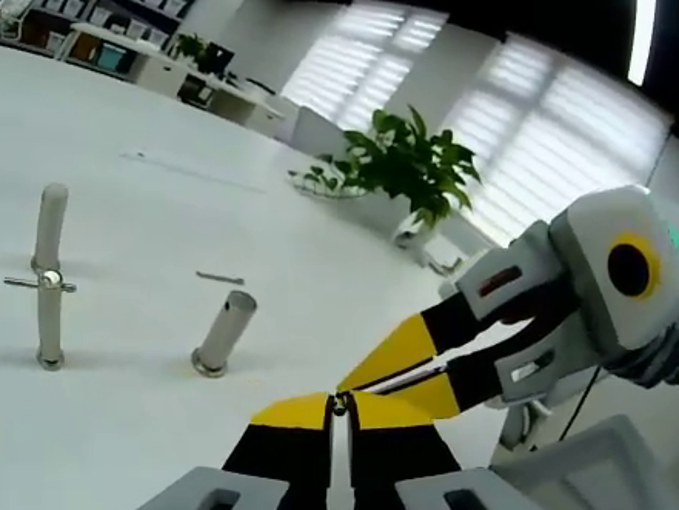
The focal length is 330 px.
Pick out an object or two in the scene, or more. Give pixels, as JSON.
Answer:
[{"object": "pins", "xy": [48, 321]}]

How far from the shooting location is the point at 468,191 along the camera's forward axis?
8.131 ft

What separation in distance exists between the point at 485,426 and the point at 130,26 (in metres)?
5.166

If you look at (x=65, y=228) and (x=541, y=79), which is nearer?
(x=65, y=228)

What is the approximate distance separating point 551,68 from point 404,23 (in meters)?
1.831

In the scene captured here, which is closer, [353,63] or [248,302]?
[248,302]

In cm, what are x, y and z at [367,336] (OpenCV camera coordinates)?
(3.4, 9.8, 38.6)

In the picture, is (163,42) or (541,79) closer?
(541,79)

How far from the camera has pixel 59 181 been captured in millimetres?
244

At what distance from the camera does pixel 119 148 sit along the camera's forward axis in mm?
387

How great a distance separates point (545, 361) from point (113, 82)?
1.063m

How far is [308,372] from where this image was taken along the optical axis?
27.1 cm

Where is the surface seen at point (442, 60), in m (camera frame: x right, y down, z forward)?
(1.039, -1.928, 2.730)

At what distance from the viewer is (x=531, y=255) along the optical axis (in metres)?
0.142

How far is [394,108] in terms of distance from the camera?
9.744 ft

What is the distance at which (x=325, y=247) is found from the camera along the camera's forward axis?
563mm

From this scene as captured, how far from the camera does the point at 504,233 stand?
7.527 feet

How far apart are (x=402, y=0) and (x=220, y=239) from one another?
431.0 cm
